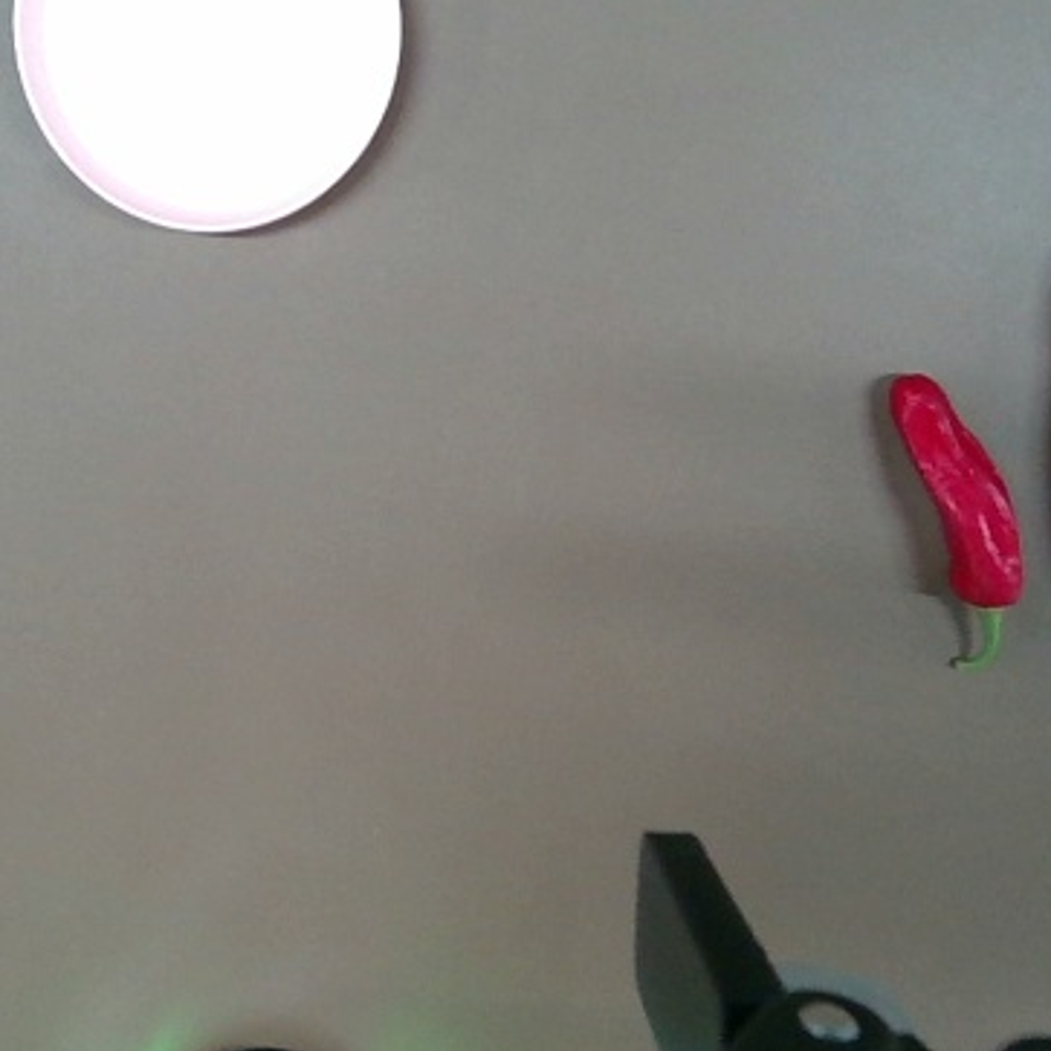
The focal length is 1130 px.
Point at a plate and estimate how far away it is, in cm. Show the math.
Pixel: (207, 24)
Endpoints: (15, 24), (401, 24)
Span in the image = 401 − 15 = 386 px
True span ≈ 19.7 cm
Distance = focal length × true span / span in the image = 1130 × 19.7 / 386 = 57.7 cm
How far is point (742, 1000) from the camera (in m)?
0.114
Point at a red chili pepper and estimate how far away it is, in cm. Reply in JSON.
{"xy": [954, 461], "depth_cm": 59.0}
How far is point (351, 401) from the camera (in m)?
0.631
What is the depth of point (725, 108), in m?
0.585
